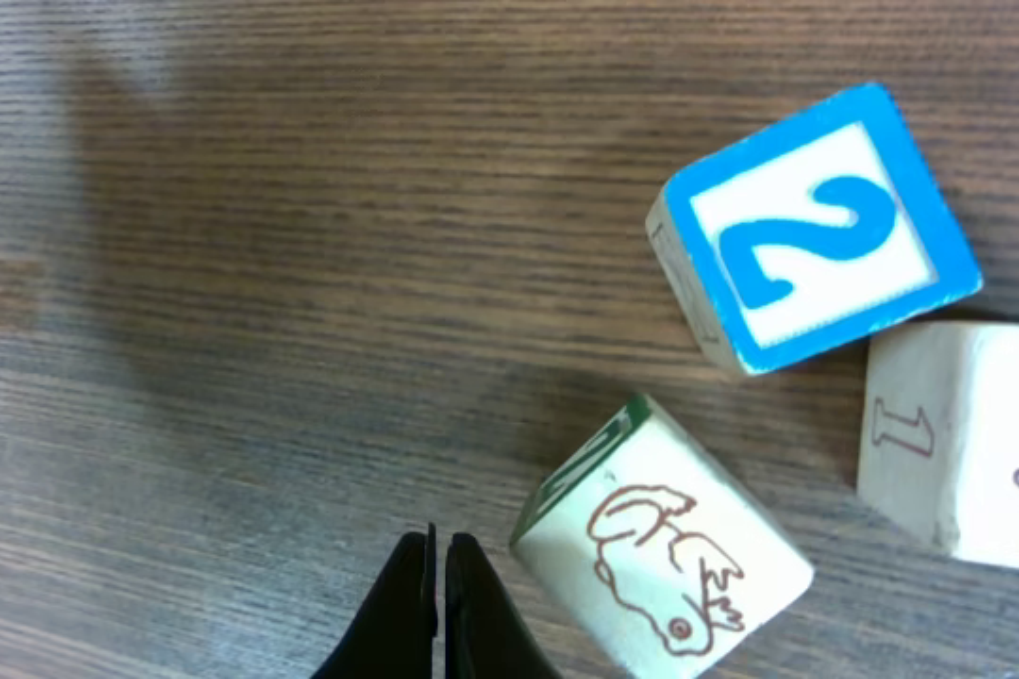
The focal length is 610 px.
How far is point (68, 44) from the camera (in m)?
0.143
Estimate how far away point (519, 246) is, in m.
0.118
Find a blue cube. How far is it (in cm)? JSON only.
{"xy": [823, 225], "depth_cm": 7.8}
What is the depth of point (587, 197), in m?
0.114
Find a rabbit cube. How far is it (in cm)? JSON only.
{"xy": [663, 555], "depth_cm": 8.3}
